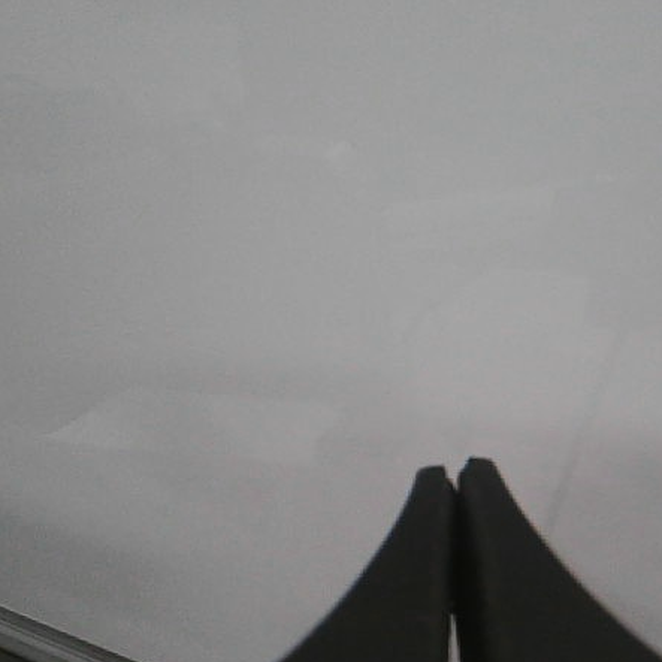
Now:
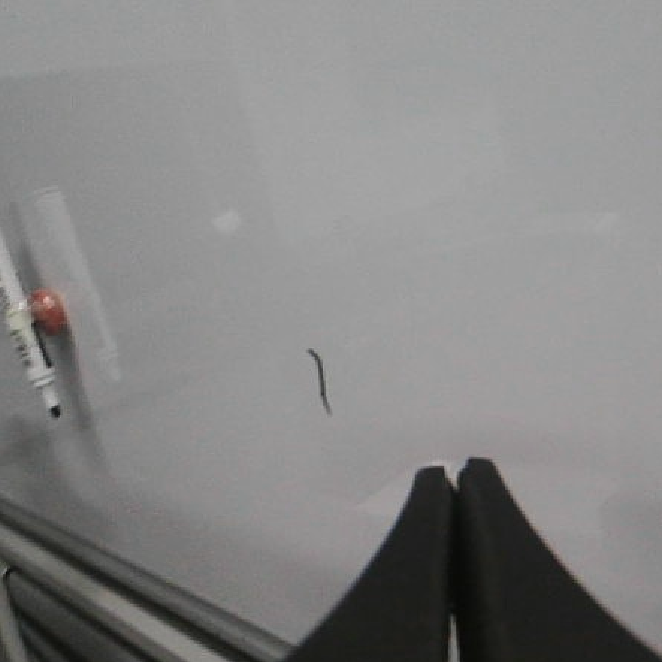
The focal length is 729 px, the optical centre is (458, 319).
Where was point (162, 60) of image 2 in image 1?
out of view
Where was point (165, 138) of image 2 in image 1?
out of view
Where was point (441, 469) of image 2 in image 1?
on the gripper
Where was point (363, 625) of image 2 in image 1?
on the gripper
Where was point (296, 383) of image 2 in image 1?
out of view
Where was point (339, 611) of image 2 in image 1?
on the gripper
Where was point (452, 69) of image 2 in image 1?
out of view
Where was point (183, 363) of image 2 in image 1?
out of view
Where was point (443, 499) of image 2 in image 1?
on the gripper
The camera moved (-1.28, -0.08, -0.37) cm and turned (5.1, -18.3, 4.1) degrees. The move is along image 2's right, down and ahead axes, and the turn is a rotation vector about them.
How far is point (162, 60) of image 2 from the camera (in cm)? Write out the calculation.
Match in image 1: out of view, so can't triangulate
Depth by eye ≈ 32.0 cm
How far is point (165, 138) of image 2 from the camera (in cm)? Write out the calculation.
Match in image 1: out of view, so can't triangulate
Depth by eye ≈ 33.8 cm
